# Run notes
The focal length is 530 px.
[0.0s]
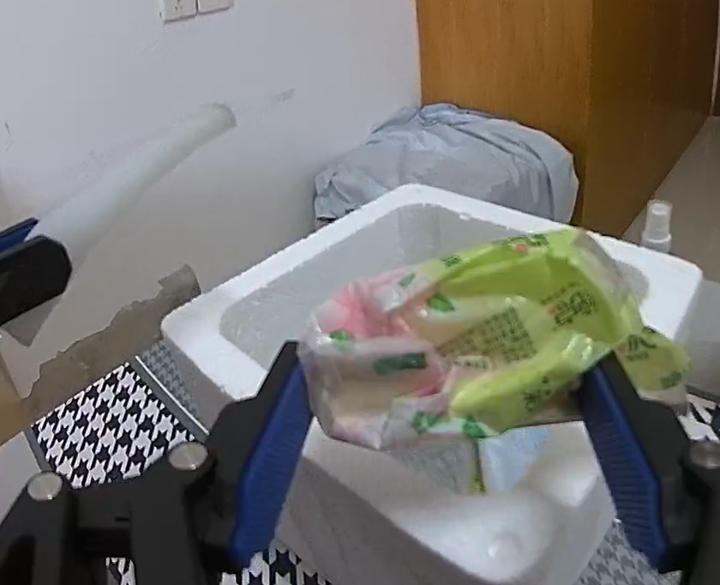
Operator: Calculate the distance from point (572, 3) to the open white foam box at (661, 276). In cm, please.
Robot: 123.1 centimeters
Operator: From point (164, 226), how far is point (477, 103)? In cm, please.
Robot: 97.1 centimeters
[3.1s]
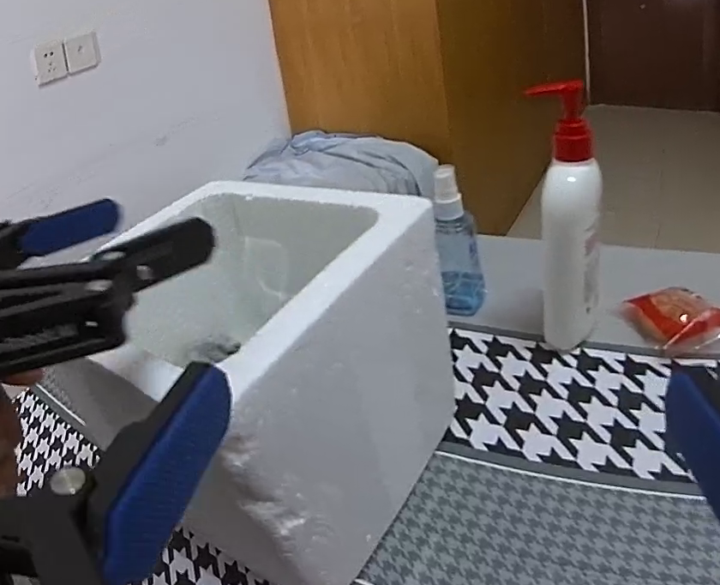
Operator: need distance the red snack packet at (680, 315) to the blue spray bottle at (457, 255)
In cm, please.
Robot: 18.4 centimeters
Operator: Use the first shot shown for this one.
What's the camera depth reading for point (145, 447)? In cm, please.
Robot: 36.7 centimeters
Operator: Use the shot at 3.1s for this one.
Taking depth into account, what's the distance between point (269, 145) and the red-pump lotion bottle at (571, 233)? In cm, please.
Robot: 146.2 centimeters
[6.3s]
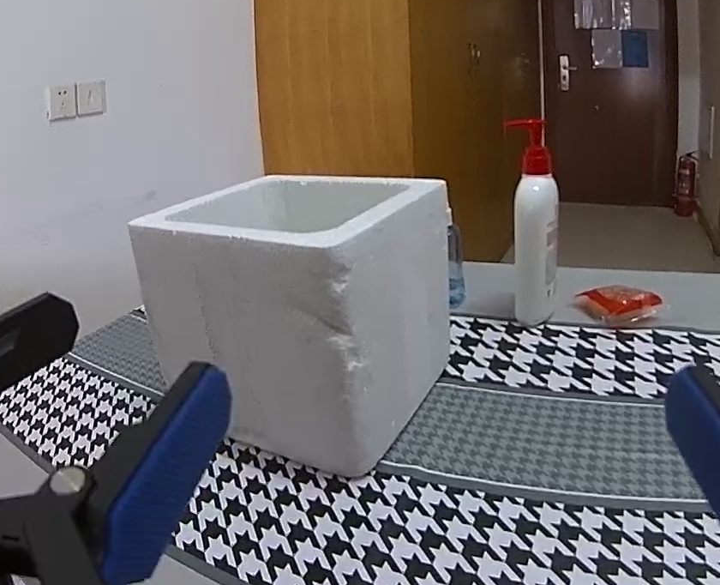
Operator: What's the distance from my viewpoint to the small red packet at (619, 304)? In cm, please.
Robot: 46.3 centimeters
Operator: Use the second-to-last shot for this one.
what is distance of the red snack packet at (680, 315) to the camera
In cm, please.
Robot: 34.2 centimeters
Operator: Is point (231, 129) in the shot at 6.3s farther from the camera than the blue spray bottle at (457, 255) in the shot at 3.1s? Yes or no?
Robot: yes
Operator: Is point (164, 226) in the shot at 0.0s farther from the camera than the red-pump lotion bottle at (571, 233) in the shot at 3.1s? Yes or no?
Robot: yes
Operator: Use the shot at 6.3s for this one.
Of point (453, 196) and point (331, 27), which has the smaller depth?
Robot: point (331, 27)
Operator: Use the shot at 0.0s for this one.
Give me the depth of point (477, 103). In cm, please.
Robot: 148.4 centimeters
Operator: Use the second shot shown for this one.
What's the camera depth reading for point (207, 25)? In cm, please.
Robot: 131.4 centimeters
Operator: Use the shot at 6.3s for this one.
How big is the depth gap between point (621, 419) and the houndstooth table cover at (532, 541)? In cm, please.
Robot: 8.1 centimeters
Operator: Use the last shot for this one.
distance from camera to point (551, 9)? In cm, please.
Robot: 322.2 centimeters
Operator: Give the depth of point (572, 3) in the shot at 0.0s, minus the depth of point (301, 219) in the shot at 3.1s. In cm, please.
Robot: 79.8 centimeters
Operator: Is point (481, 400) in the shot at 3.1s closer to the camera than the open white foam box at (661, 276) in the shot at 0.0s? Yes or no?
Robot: no
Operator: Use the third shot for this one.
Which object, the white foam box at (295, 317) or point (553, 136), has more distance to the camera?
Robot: point (553, 136)
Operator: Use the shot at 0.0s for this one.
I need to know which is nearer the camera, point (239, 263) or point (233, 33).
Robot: point (233, 33)
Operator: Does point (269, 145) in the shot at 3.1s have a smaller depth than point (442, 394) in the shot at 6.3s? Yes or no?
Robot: no
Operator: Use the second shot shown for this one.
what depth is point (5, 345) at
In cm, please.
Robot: 11.9 centimeters
